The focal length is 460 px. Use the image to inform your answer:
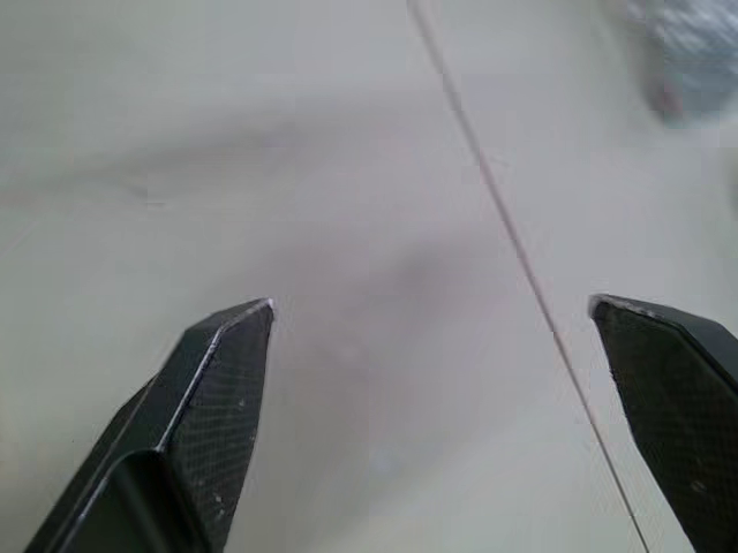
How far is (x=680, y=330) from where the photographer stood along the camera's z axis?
7.3 cm

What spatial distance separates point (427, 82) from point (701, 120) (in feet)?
0.625

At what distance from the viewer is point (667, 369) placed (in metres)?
0.073

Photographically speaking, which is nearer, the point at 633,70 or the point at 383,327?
the point at 383,327

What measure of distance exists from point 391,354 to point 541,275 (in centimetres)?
8.3

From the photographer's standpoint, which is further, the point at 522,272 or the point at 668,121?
the point at 668,121

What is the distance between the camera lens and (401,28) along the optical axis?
0.659 feet

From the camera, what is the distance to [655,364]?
0.251ft

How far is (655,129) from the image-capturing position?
265mm

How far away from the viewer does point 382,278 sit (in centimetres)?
16.3

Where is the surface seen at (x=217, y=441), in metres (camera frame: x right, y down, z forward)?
(-0.022, 0.025, 0.069)

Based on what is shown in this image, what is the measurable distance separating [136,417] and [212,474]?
0.015 meters

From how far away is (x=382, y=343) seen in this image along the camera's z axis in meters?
0.153

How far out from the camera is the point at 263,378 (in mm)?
93

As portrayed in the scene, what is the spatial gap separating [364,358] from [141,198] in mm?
85

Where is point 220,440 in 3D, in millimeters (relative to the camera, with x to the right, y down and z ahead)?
(-22, 26, 71)

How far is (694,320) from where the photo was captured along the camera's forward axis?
0.241ft

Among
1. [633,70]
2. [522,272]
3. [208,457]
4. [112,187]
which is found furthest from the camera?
[633,70]

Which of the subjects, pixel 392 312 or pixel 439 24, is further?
pixel 439 24

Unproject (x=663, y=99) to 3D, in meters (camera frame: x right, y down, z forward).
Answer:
(0.184, -0.109, 0.275)

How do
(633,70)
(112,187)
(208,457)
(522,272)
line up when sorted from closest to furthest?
(208,457)
(112,187)
(522,272)
(633,70)

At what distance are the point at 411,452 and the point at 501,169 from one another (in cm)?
12.9

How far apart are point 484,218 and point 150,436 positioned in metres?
0.164
